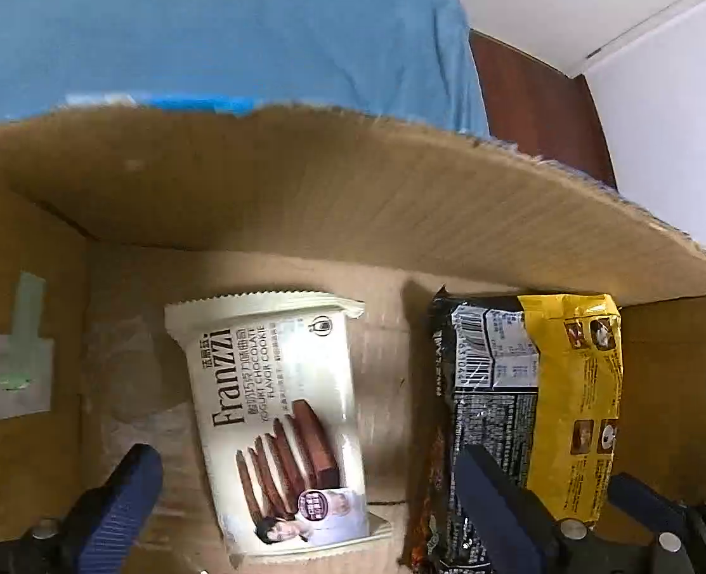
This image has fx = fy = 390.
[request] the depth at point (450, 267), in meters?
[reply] around 0.17 meters
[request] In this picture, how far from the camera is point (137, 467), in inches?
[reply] around 3 inches
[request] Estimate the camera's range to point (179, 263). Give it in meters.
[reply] around 0.16 meters
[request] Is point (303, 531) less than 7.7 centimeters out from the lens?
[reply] nope
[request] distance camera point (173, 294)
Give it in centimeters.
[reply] around 15 centimeters
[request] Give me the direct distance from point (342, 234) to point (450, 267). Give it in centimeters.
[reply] around 6 centimeters
